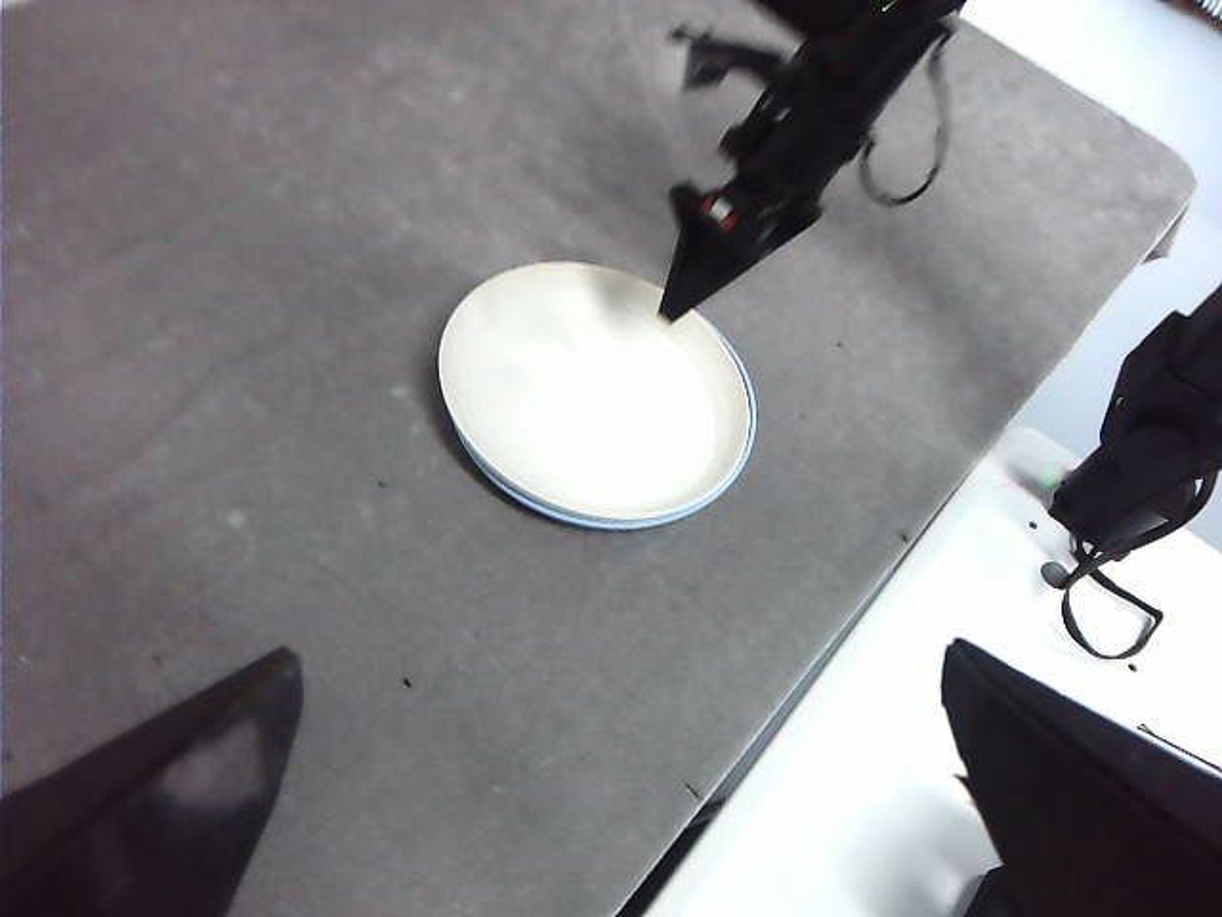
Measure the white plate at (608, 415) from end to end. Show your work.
Actual span ≈ 20.7 cm
Opposite edges: (444, 337), (745, 457)
Apparent span = √((745 − 444)² + (457 − 337)²) = 324 px
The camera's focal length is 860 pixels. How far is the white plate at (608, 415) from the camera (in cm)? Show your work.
Depth = focal length × actual span / apparent span = 860 × 20.7 / 324 = 54.9 cm
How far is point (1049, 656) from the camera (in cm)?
52.9
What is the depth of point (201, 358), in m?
0.538
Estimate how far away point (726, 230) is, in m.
0.532
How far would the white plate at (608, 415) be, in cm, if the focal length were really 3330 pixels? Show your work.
Depth = focal length × actual span / apparent span = 3330 × 20.7 / 324 = 212.8 cm
